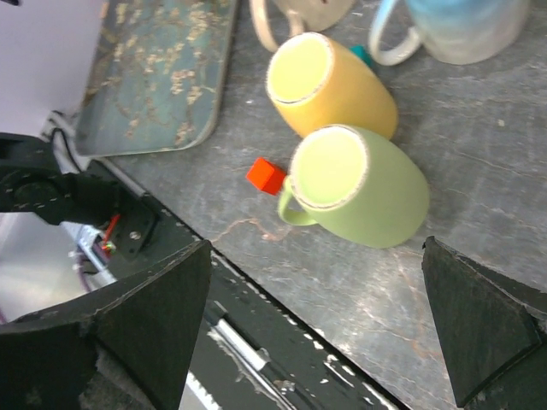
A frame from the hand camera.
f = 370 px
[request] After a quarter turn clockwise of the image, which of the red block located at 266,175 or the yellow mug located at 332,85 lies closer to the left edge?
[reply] the red block
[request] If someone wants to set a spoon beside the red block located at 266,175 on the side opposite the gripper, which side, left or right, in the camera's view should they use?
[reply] left
